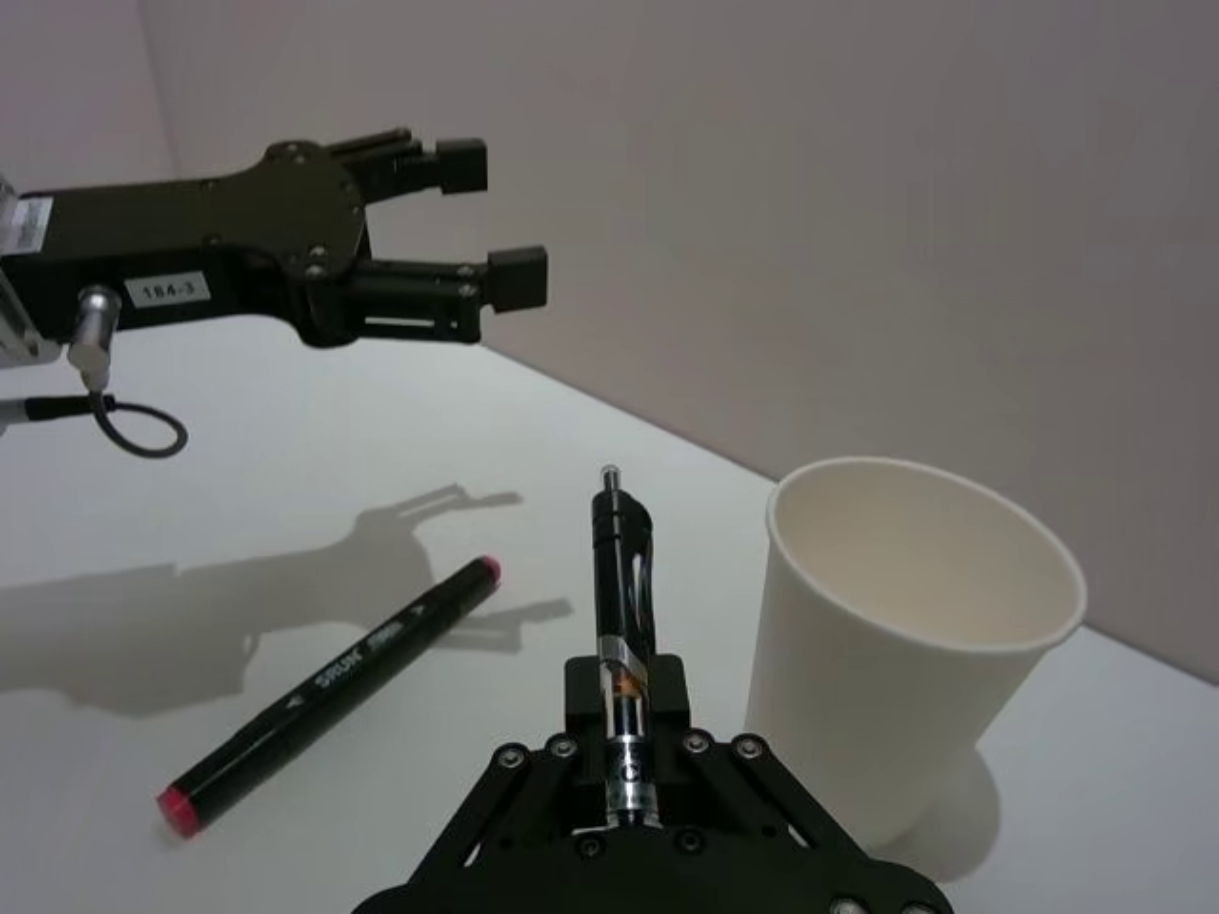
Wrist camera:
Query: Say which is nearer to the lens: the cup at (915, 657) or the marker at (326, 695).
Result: cup
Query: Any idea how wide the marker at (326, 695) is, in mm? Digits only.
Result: 20
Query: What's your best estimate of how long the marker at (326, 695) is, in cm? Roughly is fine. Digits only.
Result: 15
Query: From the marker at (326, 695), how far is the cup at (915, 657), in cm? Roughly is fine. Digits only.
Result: 20
